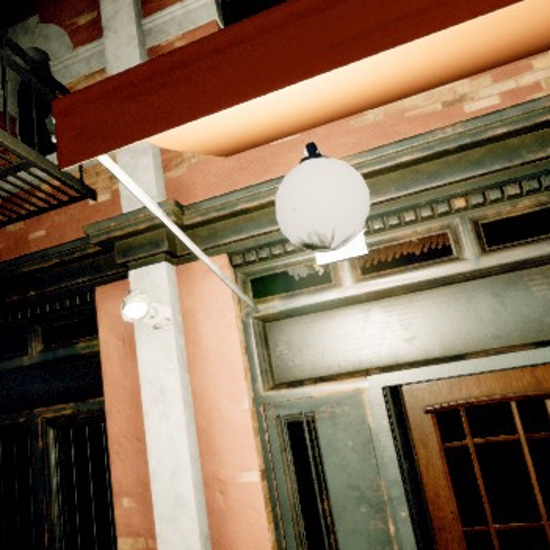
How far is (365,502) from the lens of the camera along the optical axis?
9.96 ft

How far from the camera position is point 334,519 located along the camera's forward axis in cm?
306

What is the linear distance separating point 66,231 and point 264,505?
2498 millimetres

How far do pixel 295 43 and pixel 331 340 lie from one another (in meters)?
2.26

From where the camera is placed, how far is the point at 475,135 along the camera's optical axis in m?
3.02

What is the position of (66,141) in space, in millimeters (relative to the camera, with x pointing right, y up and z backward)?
(-643, 407, -1484)

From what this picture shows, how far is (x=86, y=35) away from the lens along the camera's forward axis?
4.19 meters

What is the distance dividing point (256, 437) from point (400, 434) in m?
1.37

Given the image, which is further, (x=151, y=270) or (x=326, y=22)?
(x=151, y=270)

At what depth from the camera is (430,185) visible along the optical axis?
3144 millimetres

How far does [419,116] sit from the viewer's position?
3.32 m

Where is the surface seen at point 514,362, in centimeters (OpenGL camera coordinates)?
(130, -50, -297)

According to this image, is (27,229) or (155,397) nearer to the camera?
(155,397)

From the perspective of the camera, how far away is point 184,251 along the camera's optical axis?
345 cm

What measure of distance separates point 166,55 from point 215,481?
255 centimetres

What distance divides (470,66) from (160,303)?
7.21ft

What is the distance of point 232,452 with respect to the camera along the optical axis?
3117 millimetres

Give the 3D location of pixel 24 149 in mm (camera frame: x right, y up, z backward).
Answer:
(-1600, 797, -3038)

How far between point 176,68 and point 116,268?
2.36 metres

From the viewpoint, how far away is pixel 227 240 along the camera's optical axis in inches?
133

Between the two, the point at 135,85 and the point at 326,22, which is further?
the point at 135,85

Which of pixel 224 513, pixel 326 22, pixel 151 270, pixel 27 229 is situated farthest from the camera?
pixel 27 229

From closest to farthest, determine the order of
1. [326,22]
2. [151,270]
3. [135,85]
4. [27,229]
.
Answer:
[326,22] → [135,85] → [151,270] → [27,229]
